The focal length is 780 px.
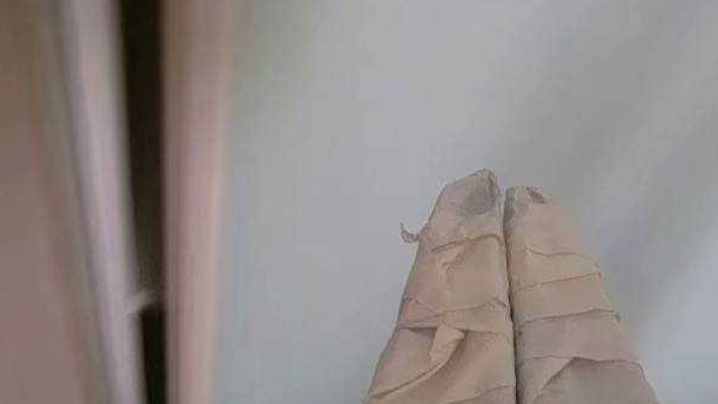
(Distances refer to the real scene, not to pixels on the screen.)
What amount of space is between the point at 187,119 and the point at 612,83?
0.605ft

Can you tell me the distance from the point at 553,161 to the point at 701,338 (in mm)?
260

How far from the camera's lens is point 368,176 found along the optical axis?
0.37m

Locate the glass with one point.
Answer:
(670, 33)

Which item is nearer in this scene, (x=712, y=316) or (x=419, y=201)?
(x=419, y=201)

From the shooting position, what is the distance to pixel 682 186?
1.341 feet

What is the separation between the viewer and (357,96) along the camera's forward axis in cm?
32.9

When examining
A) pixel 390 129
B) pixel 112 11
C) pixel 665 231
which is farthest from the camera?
pixel 665 231

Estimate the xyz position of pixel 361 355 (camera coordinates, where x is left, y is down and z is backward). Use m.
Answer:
(-0.003, 0.095, -0.485)

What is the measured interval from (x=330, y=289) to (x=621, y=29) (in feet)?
0.66

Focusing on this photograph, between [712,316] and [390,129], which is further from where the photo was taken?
[712,316]

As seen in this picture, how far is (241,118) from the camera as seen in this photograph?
32.9 cm

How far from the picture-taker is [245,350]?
45.9 cm

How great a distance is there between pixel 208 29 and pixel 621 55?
0.17m

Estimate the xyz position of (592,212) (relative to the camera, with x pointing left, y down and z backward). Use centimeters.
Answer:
(-12.5, 0.6, -41.2)

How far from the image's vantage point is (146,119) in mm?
317

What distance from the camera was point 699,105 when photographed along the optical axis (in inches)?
14.29

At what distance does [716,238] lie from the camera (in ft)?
1.48
